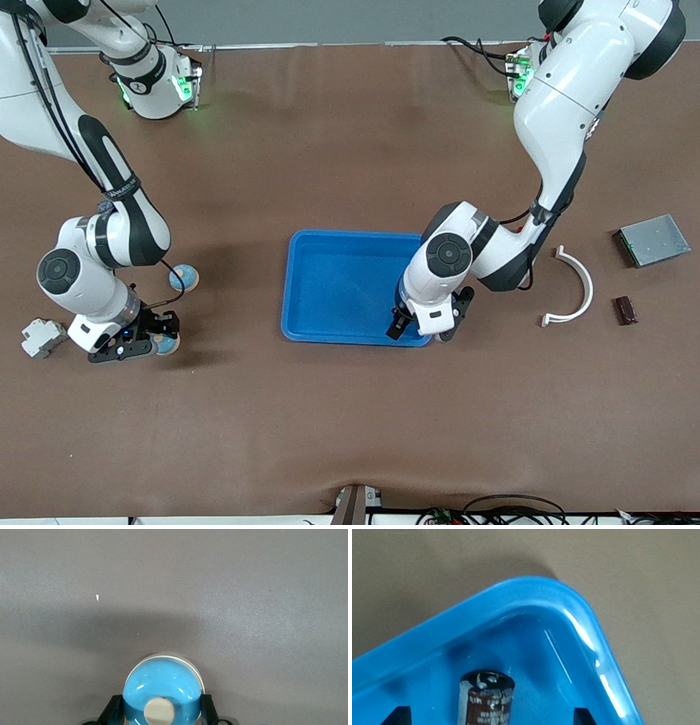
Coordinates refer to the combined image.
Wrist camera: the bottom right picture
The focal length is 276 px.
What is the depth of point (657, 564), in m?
0.16
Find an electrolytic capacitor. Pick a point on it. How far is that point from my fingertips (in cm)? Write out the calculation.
Where the fingertips would meet: at (492, 722), depth ≈ 16.4 cm
Electrolytic capacitor: at (487, 719), depth ≈ 14.1 cm
Ahead = object depth - fingertip depth = 14.1 - 16.4 = -2.3 cm
Right of the fingertips ≈ -0.1 cm
Down from the fingertips ≈ -1.0 cm
Total distance = √(ahead² + right² + down²) = √((-2.3)² + (-0.1)² + (-1.0)²) = 2.5 cm
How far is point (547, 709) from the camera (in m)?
0.17
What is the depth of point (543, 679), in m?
0.17
